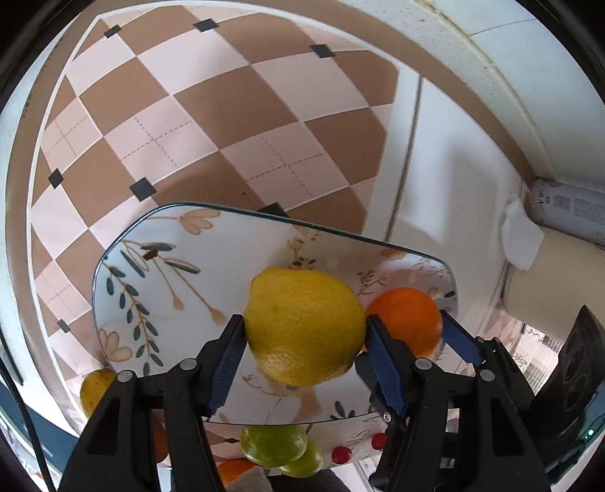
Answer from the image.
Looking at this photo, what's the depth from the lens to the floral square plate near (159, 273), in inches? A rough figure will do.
5
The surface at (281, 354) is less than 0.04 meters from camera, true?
no
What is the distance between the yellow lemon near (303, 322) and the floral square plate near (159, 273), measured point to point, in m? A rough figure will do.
0.09
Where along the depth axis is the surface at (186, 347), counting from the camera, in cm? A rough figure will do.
14
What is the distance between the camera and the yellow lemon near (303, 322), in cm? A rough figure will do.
9
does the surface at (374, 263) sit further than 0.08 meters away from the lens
yes
